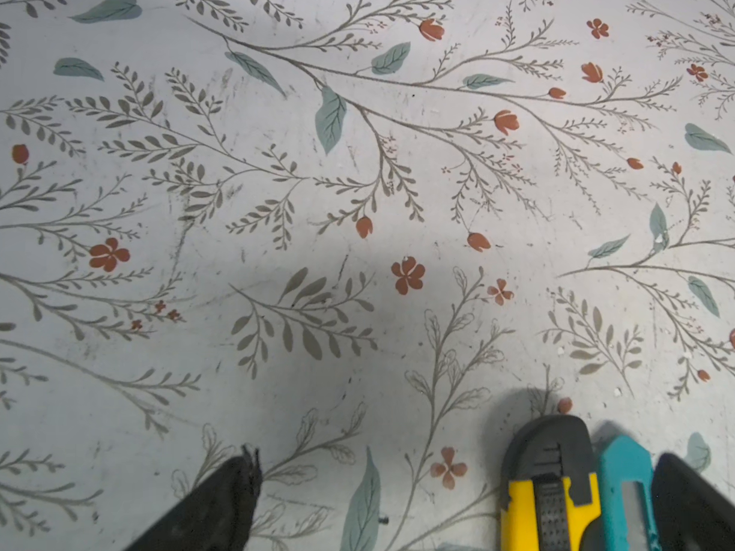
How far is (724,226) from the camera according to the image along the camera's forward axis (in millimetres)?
196

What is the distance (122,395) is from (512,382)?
0.158 meters

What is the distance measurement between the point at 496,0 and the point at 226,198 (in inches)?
8.13

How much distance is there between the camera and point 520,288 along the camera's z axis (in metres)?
0.190

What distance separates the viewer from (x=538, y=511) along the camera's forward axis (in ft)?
0.485

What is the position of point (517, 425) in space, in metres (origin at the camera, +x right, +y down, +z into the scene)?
(0.067, 0.062, 0.173)

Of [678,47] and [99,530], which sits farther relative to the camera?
[678,47]

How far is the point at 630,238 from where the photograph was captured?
196mm

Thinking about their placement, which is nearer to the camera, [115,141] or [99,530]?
[99,530]

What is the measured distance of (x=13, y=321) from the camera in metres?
0.194

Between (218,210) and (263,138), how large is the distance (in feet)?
0.137

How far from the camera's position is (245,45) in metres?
0.236

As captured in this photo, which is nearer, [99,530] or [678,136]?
[99,530]

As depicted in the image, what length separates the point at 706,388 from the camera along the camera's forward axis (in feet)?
0.564

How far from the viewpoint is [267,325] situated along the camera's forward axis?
0.622ft

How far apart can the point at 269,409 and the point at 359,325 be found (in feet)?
0.154

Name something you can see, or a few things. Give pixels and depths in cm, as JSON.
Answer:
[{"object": "teal utility knife", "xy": [625, 510], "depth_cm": 15.9}, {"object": "yellow-and-black utility knife", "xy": [551, 516], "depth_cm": 14.7}]

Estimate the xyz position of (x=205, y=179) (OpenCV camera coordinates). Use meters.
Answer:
(-0.074, -0.044, 0.211)
